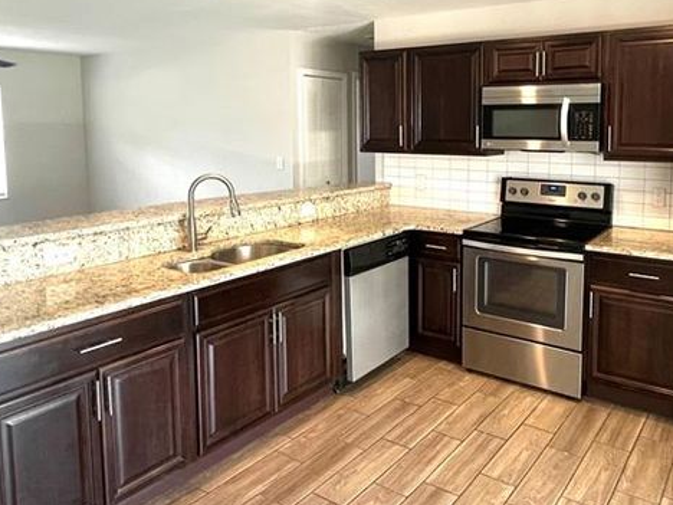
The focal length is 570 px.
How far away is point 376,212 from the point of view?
14.1 feet

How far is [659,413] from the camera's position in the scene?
117 inches

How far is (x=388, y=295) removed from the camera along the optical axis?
3.67m

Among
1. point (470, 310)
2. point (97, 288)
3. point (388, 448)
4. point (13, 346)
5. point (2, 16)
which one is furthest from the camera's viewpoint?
point (2, 16)

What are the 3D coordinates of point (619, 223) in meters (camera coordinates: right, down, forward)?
(1.83, -0.19, 3.45)

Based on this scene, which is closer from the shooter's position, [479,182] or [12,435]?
[12,435]

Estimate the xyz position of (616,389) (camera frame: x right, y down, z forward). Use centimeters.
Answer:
(156, 74, 307)

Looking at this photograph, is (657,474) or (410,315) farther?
(410,315)

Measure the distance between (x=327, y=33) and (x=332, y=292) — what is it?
117 inches

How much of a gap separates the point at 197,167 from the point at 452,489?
4.75 m

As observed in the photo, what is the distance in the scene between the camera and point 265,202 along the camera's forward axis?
3567 millimetres

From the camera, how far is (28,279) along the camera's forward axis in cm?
264

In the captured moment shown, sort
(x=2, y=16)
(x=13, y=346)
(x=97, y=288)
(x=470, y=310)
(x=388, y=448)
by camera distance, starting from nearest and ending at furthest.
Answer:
(x=13, y=346), (x=97, y=288), (x=388, y=448), (x=470, y=310), (x=2, y=16)

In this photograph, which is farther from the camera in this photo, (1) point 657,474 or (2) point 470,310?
(2) point 470,310

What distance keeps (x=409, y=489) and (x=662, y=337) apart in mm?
1508

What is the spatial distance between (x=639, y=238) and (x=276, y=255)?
2.04 meters

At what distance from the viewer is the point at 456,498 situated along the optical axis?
8.33 ft

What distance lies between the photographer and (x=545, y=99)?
327 centimetres

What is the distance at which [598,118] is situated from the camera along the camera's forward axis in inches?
122

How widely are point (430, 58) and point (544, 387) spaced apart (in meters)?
2.26

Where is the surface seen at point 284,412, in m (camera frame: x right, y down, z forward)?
(-0.24, 0.79, 3.15)

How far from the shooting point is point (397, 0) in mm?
3710

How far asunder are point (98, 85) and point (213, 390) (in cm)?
600
